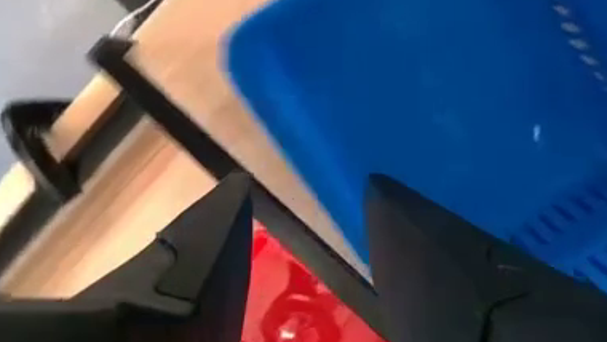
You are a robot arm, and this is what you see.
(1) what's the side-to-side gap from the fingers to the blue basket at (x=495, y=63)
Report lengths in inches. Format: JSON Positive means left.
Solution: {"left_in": -3.3}
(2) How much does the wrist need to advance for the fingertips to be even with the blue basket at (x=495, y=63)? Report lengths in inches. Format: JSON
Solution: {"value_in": 4.4}
